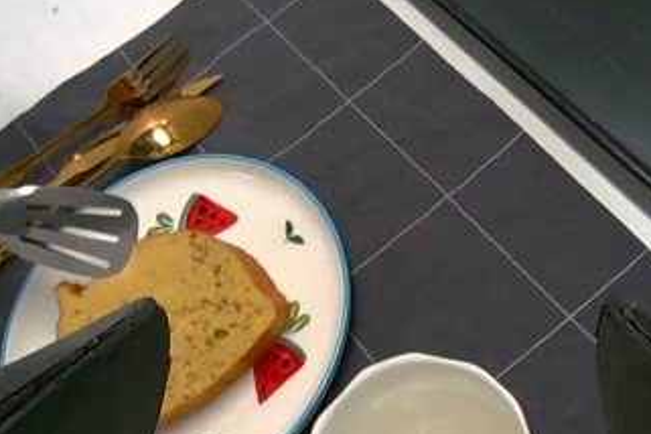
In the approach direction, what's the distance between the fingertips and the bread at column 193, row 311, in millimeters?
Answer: 145 millimeters more.
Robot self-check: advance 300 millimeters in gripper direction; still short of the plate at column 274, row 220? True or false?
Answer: false
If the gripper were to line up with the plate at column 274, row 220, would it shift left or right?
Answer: Should be left.
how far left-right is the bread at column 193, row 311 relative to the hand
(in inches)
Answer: It comes to 4.3 inches left.
